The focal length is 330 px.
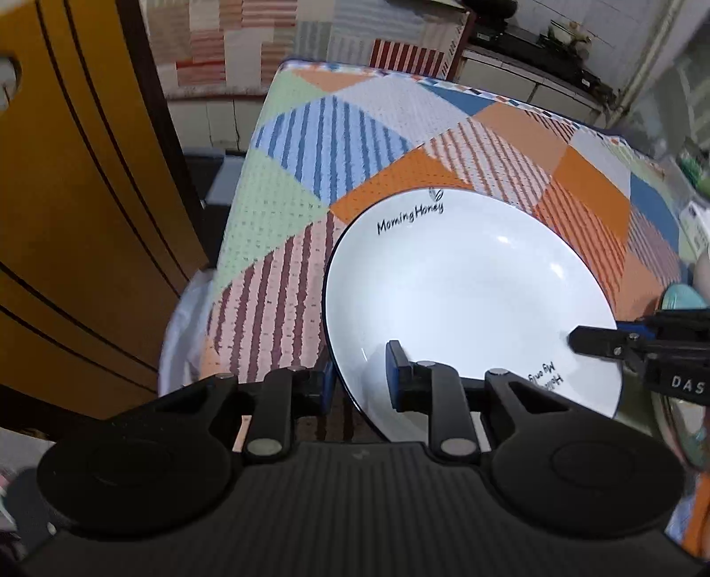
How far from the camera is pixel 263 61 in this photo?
94.1cm

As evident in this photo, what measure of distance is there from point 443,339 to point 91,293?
1.086 feet

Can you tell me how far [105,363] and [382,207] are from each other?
32.7 centimetres

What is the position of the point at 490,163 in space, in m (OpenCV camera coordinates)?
(0.135, -0.114, 0.309)

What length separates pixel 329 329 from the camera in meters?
0.152

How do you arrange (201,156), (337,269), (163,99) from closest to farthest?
(337,269), (163,99), (201,156)

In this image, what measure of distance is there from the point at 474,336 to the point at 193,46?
1.232 m

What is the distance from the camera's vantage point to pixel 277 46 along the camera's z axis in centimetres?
90.0

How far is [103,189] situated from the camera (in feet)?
0.850

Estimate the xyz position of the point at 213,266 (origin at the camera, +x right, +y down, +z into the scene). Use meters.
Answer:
(-0.251, -0.014, 0.535)

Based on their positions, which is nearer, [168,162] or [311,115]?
[311,115]

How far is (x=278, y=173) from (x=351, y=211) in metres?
0.069

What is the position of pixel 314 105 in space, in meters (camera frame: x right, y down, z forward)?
(-0.047, -0.178, 0.315)

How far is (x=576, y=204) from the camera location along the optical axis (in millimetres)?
307

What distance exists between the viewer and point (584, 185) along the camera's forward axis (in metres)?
0.333

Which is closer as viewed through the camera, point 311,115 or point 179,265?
point 311,115

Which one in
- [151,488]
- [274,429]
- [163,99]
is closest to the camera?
[151,488]

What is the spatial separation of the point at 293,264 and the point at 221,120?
1208 mm

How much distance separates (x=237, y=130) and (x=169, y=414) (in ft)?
4.446

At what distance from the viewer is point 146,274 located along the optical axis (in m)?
0.360

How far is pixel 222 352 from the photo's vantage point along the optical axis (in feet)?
0.578

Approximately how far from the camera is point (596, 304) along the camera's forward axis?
0.189 m

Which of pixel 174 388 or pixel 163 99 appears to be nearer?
pixel 163 99
